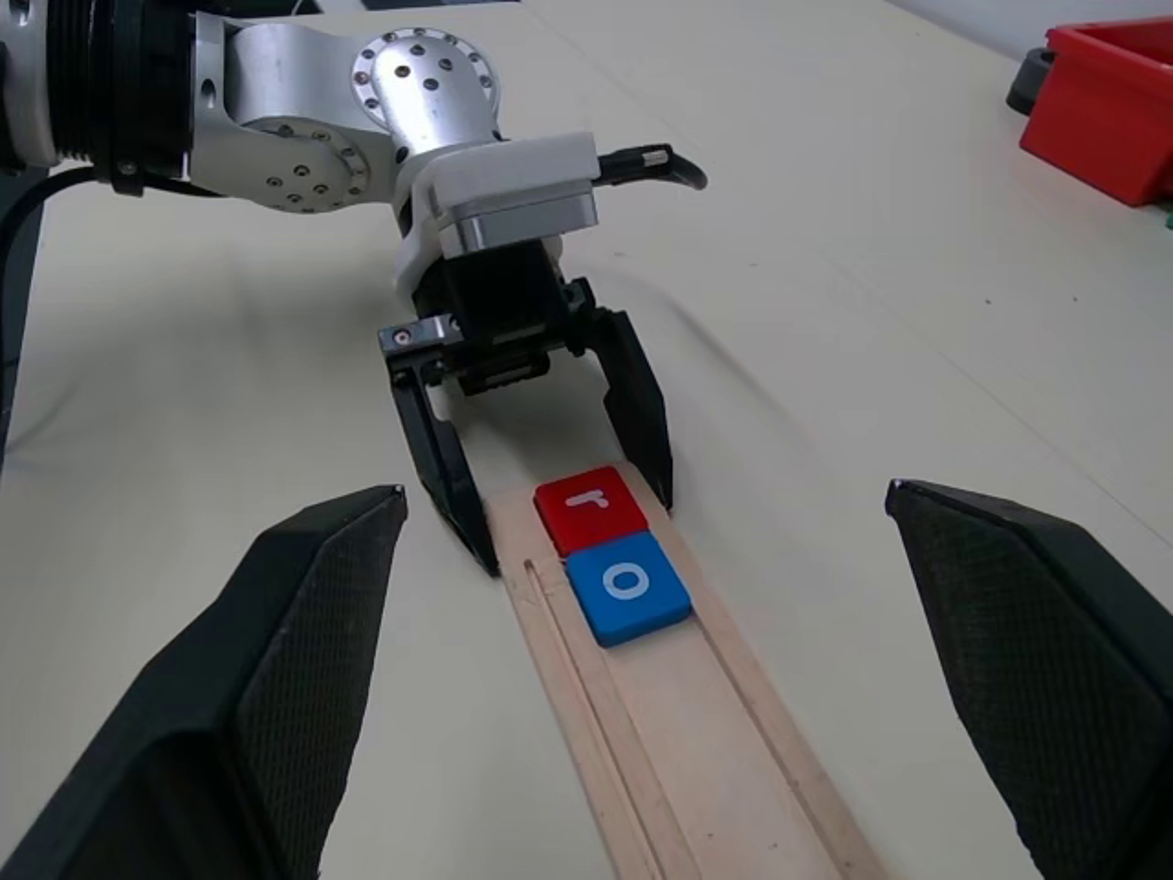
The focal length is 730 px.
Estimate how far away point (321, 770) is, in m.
0.071
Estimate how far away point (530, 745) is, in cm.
20.7
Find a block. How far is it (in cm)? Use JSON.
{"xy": [589, 508], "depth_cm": 25.3}
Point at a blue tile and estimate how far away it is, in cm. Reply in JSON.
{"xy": [625, 582], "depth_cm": 23.2}
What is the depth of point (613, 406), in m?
0.273
